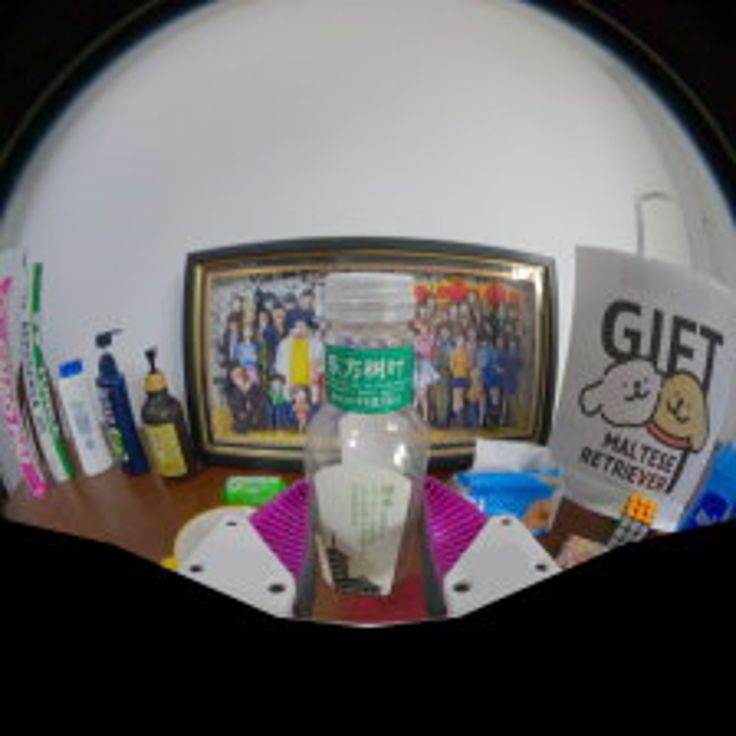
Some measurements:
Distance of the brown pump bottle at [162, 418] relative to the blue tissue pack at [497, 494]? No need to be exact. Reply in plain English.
Straight-line distance, the blue tissue pack at [497, 494] to the brown pump bottle at [162, 418]: 17 inches.
